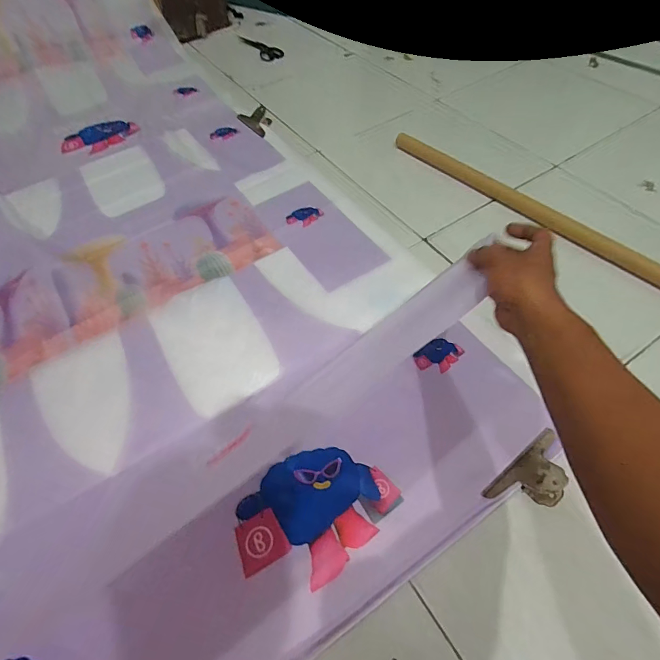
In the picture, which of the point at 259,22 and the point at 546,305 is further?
the point at 259,22

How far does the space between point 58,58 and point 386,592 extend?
5.586ft

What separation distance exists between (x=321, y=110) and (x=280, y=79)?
239 millimetres

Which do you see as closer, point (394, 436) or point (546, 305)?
point (546, 305)

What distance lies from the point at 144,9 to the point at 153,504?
1542mm

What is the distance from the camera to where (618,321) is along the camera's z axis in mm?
681

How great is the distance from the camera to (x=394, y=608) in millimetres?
454

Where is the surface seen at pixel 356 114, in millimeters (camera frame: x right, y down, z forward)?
(71, -583, 1042)

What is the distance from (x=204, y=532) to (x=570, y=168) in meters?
1.012

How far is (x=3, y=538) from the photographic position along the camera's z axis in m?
0.495

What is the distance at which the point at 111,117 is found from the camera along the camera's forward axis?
1.109 m

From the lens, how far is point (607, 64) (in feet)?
3.457

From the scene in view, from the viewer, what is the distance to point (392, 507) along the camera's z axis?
51.2 centimetres

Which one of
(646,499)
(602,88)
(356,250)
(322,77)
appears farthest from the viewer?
(322,77)

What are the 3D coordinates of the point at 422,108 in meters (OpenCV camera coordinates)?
(0.246, -0.587, 1.020)

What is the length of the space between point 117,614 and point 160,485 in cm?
14.9

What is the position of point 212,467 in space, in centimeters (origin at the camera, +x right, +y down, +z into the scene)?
(-16.9, 19.9, 55.6)

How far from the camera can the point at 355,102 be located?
3.524 ft

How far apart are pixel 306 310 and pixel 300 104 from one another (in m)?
0.713

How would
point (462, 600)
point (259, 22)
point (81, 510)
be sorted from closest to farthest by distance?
point (462, 600) → point (81, 510) → point (259, 22)

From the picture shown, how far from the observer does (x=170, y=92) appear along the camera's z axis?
3.748 feet

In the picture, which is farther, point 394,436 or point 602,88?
point 602,88

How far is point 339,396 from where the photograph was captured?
2.010ft
